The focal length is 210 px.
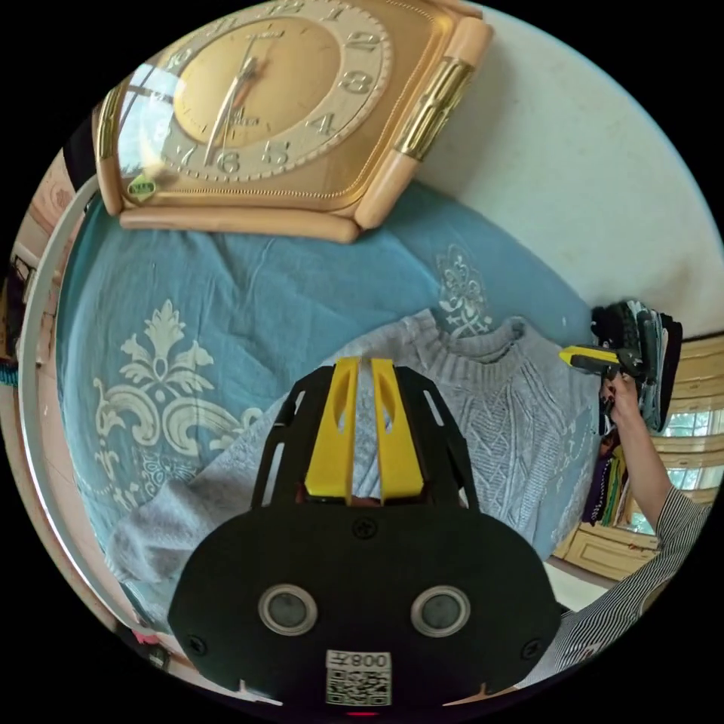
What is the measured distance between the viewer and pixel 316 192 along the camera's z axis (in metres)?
0.22

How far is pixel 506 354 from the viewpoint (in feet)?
1.18

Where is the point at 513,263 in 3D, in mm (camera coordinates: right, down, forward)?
(373, -264, 416)

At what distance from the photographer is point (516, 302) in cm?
40.3

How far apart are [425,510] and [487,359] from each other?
1.186 feet

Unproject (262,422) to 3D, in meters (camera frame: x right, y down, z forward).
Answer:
(-0.125, 0.065, 0.234)

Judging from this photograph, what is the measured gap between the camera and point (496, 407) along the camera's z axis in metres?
0.35

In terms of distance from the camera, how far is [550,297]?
47.0 centimetres

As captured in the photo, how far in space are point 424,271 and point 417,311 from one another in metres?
0.07

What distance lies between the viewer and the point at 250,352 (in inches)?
9.53

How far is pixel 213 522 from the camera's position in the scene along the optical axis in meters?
0.18

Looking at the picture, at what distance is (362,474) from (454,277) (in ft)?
1.17

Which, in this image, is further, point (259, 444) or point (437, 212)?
point (437, 212)

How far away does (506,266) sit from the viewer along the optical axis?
0.40 meters

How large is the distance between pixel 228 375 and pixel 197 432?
0.292 feet

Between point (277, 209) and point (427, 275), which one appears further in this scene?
point (427, 275)

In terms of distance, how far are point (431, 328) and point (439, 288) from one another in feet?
0.28

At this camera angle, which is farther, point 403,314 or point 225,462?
point 403,314

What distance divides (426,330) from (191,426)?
1.151 ft

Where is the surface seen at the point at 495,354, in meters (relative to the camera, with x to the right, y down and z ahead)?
(0.242, -0.026, 0.352)

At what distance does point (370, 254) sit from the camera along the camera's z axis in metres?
0.30
